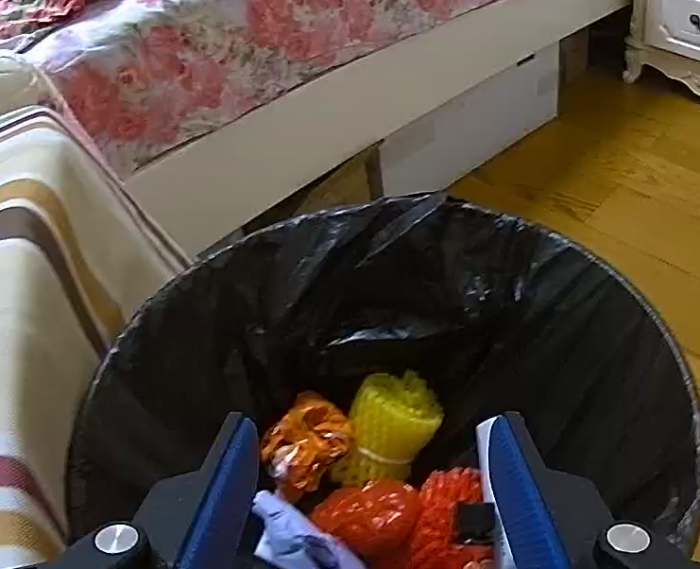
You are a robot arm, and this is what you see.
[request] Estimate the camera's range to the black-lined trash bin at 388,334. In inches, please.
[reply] About 12 inches.
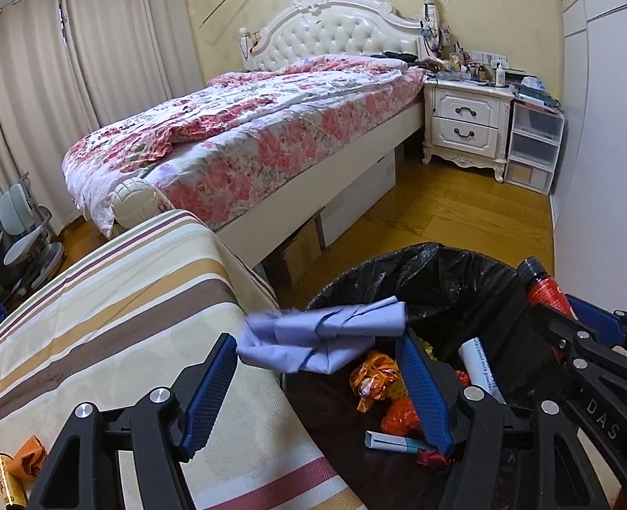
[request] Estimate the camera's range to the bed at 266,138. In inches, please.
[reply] About 27 inches.
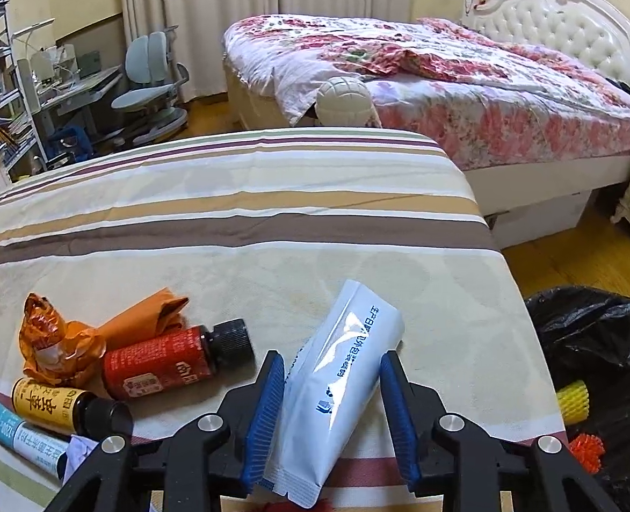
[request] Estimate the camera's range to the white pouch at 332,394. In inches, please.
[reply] About 4 inches.
